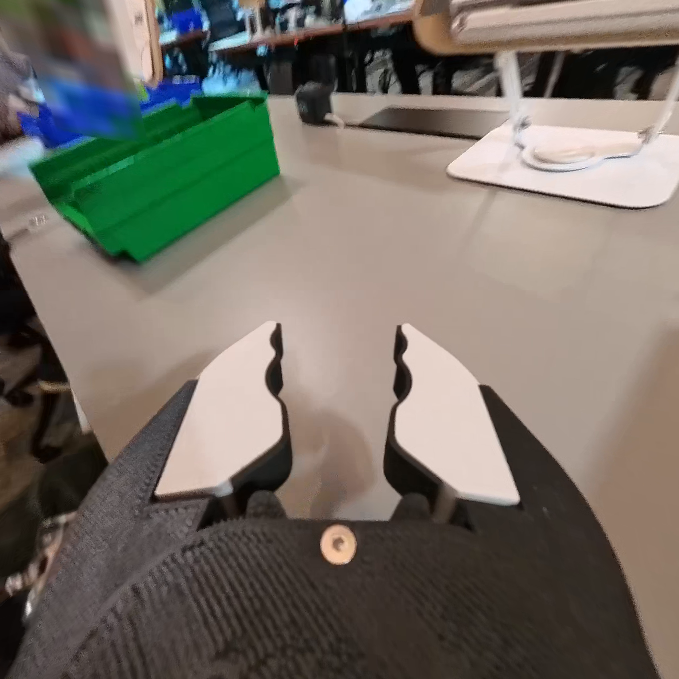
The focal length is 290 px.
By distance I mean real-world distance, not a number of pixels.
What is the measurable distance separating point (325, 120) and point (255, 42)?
2.198 metres

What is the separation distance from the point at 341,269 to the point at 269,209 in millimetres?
189

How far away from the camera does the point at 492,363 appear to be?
0.690 feet

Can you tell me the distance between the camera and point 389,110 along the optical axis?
0.590 m

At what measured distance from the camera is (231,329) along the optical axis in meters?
0.283

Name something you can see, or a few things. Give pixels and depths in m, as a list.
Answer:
- bare table (369, 238): 0.333 m

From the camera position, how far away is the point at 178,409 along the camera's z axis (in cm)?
8.1

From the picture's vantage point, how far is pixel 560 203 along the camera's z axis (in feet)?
1.015

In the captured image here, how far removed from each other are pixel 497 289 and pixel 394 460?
0.230 m

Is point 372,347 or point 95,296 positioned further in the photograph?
point 95,296

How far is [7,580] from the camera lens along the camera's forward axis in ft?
0.703

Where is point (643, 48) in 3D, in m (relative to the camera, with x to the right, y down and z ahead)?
(1.332, -1.270, 1.295)

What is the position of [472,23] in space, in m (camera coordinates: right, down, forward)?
(0.119, -0.281, 0.264)

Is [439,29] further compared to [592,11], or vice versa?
[439,29]

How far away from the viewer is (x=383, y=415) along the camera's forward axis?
20.2cm

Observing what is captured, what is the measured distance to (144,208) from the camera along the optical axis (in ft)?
1.186

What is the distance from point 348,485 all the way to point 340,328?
12.8 cm

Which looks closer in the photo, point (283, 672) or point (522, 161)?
point (283, 672)
